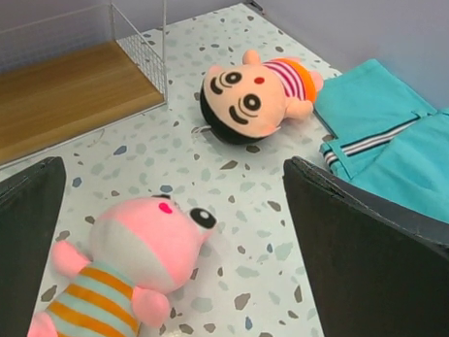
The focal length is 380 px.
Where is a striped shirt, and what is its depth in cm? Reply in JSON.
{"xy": [93, 309], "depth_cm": 31.3}
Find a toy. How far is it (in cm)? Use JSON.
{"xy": [246, 100], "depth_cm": 47.6}
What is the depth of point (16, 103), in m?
0.574
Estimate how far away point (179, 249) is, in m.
0.340
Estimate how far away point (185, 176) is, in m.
0.493
